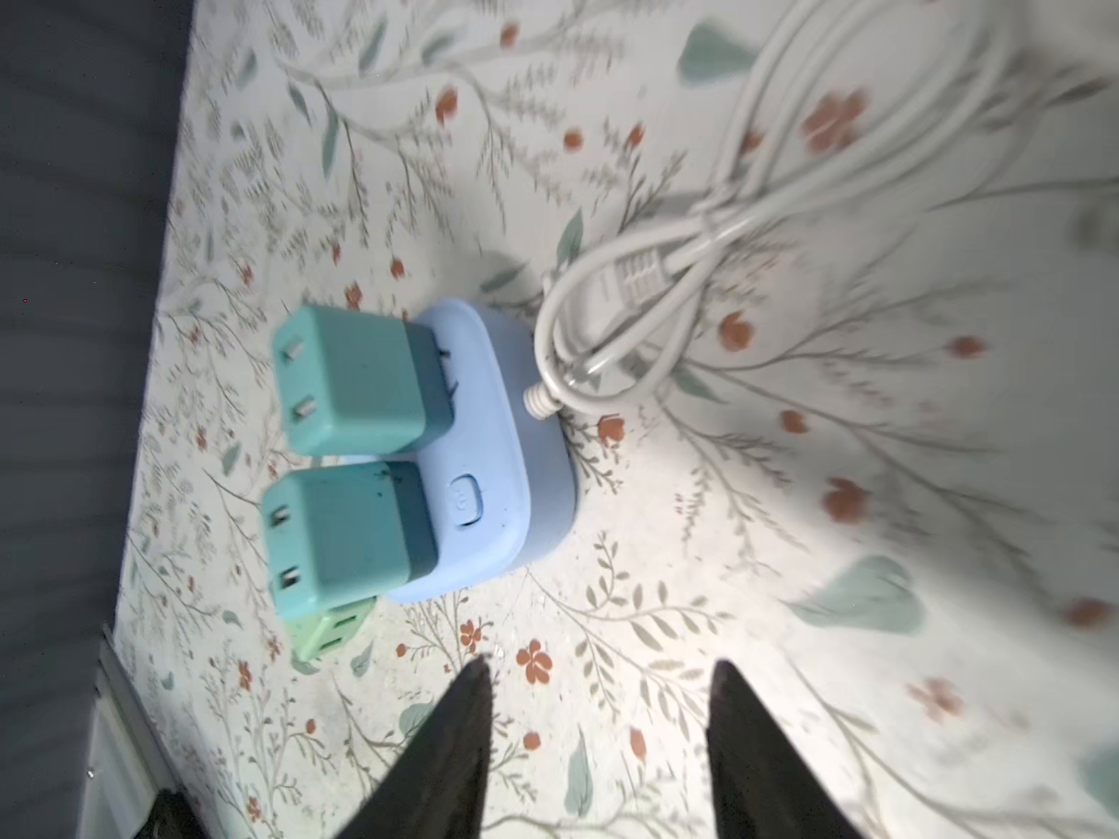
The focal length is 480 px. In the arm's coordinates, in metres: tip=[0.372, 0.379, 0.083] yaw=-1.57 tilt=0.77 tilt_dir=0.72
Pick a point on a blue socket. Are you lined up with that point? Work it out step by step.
Blue socket: pixel (504, 412)
Going straight down, the gripper lands at: (709, 598)
Offset right in the picture ≈ -0.056 m
Offset up in the picture ≈ 0.056 m
Picture right, in the arm's axes = (cos(yaw), sin(yaw)) = (cos(-1.57), sin(-1.57)) = (0.001, -1.000)
Picture up, in the arm's axes = (-sin(yaw), cos(yaw)) = (1.000, 0.001)
Move = offset right * picture right + offset up * picture up = -0.056 * (0.001, -1.000) + 0.056 * (1.000, 0.001) = (0.056, 0.056) m
New position = tip + move = (0.372, 0.379) + (0.056, 0.056) = (0.428, 0.435) m
Distance to move = sqrt(0.056^2 + 0.056^2) = 0.079 m
Lined up (within 0.02 m)? 0.079 >= 0.02, so no
